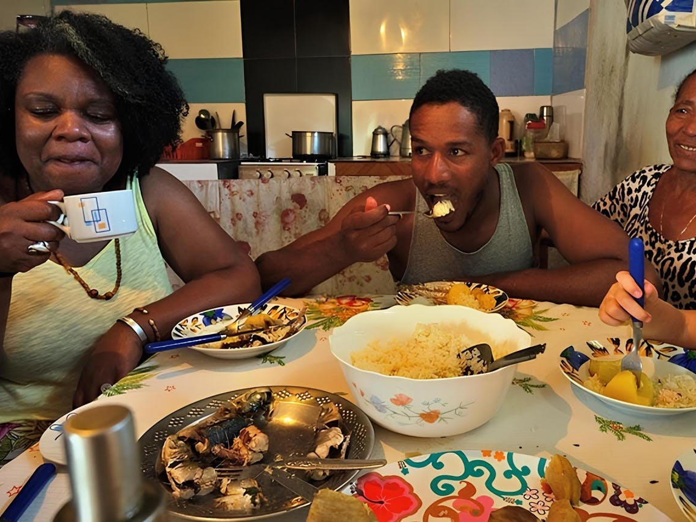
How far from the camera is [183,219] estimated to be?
5.32 ft

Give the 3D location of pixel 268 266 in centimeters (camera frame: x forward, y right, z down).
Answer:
(180, -24, 2)

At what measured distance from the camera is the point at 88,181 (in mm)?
1390

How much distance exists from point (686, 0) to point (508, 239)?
118cm

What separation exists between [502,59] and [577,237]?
3.29 meters

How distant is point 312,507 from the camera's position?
586 mm

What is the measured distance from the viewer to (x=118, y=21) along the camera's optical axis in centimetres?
536

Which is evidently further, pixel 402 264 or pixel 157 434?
pixel 402 264

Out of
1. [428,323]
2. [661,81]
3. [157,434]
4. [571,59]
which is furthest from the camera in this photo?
[571,59]

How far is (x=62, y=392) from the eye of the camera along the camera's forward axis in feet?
4.68

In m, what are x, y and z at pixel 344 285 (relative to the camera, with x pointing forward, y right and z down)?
(2.80, -0.01, 0.12)

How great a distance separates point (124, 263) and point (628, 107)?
2.73 metres

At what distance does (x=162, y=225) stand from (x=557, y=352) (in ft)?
3.58

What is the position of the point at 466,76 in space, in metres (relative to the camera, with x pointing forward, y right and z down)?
(1.82, 0.39, -0.60)

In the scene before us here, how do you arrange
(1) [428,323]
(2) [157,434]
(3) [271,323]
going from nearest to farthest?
(2) [157,434]
(1) [428,323]
(3) [271,323]

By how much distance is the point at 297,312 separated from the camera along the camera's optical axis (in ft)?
4.50

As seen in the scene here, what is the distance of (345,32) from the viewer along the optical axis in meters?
4.87

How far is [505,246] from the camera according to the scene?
1.90m

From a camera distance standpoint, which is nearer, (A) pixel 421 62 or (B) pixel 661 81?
(B) pixel 661 81

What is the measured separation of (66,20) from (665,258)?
6.46ft

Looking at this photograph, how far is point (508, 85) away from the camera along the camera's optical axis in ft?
15.1

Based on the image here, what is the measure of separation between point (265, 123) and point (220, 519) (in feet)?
15.6

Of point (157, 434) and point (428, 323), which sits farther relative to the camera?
point (428, 323)
